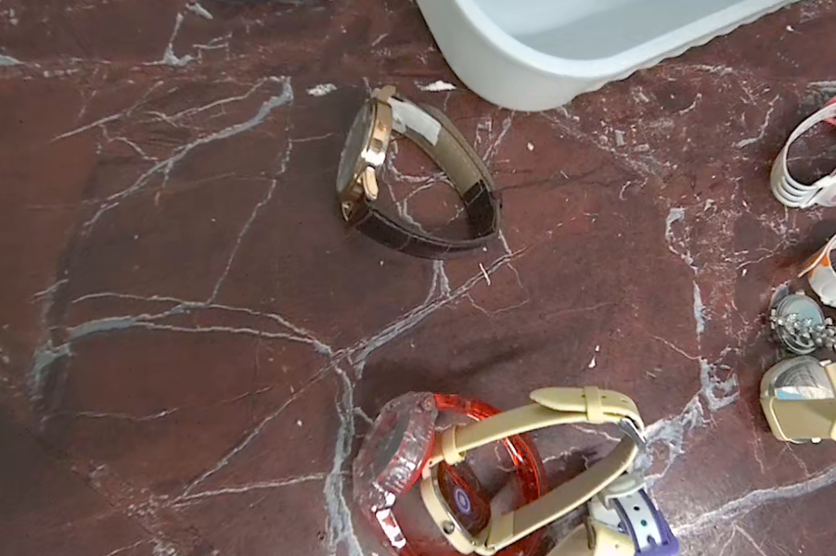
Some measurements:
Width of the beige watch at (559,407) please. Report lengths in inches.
1.6
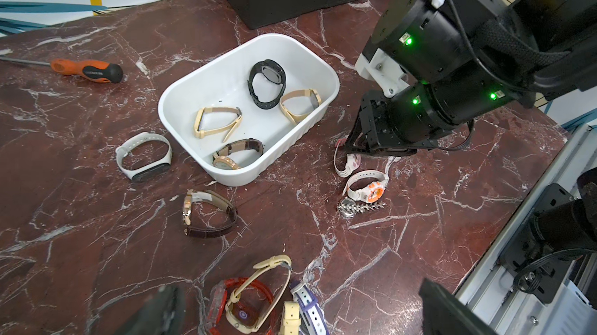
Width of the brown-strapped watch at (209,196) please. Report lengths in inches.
2.5
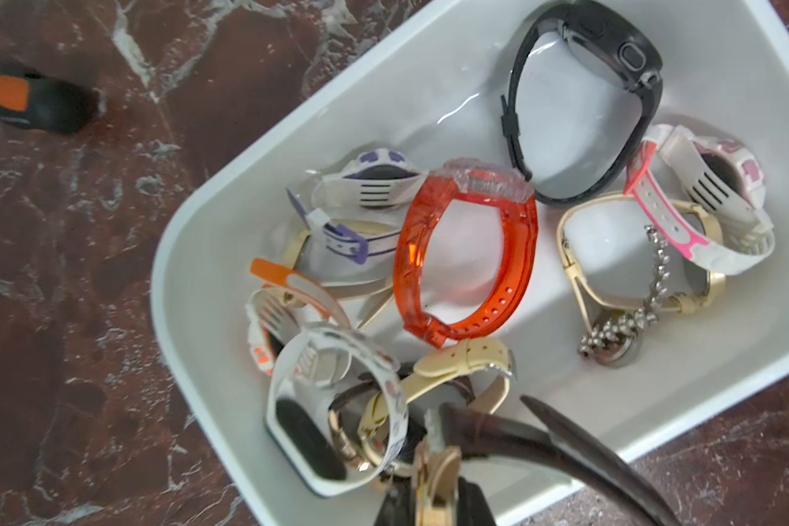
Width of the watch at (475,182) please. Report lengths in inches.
2.5
